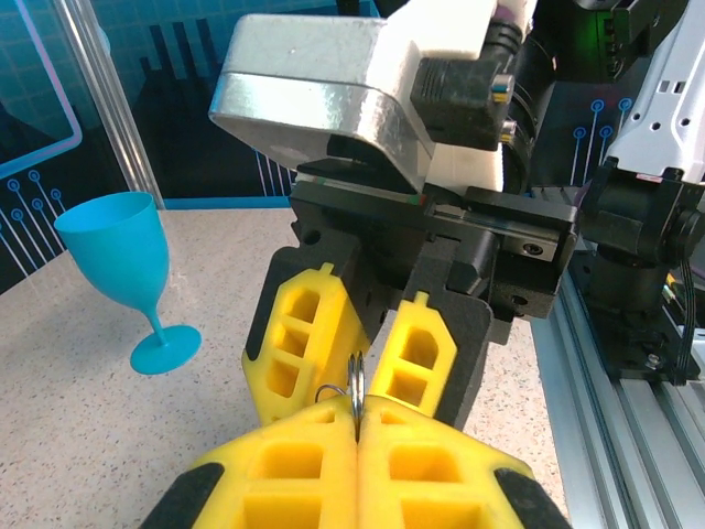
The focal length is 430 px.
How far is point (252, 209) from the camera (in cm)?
75.5
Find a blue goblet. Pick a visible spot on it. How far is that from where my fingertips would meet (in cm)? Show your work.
Where the fingertips would meet: at (358, 421), depth ≈ 9.3 cm
Blue goblet: at (114, 237), depth ≈ 34.9 cm
Forward = object depth - fingertip depth = 34.9 - 9.3 = 25.6 cm
Right of the fingertips ≈ -19.6 cm
Down from the fingertips ≈ -5.6 cm
Distance = √(forward² + right² + down²) = √(25.6² + (-19.6)² + (-5.6)²) = 32.7 cm
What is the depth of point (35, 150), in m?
0.65
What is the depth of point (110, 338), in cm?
48.8
